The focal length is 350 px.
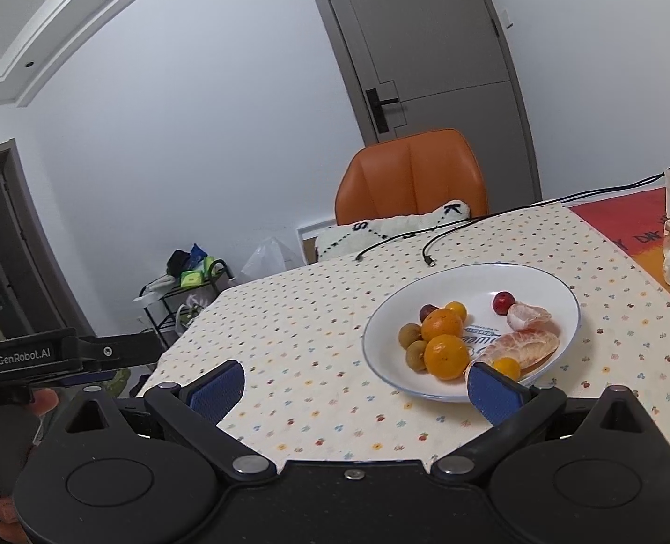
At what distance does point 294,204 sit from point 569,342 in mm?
1823

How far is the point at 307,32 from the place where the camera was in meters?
1.535

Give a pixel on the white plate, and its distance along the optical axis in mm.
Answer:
[554,290], 299 mm

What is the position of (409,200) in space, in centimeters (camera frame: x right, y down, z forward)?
(23.1, -22.4, 105.7)

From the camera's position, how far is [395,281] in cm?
51.6

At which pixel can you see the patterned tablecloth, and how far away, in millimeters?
(307, 345), 435 millimeters

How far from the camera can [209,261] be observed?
2005mm

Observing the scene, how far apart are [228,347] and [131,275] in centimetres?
225.2

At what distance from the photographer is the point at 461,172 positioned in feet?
2.926

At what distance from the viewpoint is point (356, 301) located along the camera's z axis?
19.64 inches

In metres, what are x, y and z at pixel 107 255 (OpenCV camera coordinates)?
(-1.726, -0.132, 2.252)

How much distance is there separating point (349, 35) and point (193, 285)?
163.5 cm

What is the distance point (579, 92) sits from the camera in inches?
37.67

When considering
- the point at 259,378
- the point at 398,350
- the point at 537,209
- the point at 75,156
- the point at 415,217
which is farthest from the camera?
the point at 75,156

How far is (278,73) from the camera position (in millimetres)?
1651

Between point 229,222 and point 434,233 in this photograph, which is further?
point 229,222

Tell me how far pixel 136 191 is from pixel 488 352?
7.711ft

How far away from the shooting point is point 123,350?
0.174 meters

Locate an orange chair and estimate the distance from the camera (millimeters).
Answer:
[409,177], 1039 millimeters

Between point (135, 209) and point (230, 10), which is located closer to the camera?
point (230, 10)
